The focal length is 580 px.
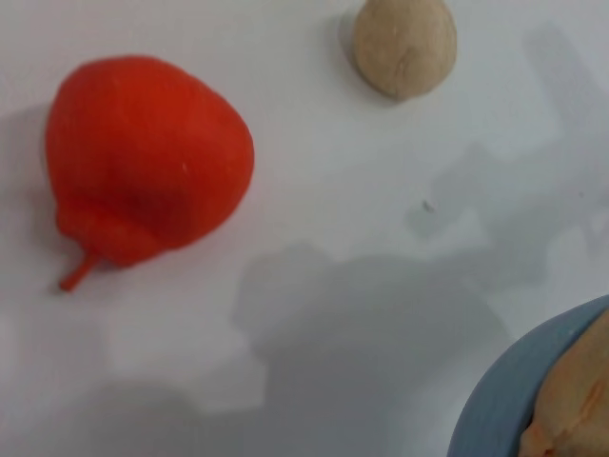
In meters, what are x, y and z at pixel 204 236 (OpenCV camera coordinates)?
(-0.040, 0.002, 0.248)

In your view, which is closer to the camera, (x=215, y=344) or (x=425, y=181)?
(x=215, y=344)

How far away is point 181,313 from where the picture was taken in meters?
0.254

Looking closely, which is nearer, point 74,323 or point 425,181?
point 74,323

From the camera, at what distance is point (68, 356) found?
0.762ft

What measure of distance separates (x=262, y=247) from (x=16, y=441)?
12.8 centimetres

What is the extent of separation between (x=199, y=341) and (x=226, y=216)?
5.6 cm

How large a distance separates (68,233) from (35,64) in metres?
0.093

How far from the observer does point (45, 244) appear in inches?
9.65

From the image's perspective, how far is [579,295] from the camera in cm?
33.8

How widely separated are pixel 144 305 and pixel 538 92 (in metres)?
0.294

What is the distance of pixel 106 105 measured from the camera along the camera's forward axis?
0.698ft

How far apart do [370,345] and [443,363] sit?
41 mm

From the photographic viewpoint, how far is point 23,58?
0.272 metres

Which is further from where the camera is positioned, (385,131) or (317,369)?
(385,131)

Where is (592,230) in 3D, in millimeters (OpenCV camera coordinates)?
(181, 0, 361)

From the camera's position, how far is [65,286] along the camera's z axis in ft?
0.770

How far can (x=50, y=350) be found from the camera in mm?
231

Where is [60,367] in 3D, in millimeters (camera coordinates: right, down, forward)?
(-93, 54, 230)

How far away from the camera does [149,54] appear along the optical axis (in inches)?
11.67

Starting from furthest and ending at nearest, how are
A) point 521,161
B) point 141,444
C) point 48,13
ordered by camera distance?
1. point 521,161
2. point 48,13
3. point 141,444

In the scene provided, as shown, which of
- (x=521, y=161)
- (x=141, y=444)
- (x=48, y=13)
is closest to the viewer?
(x=141, y=444)

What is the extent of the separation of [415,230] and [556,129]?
14.2 centimetres
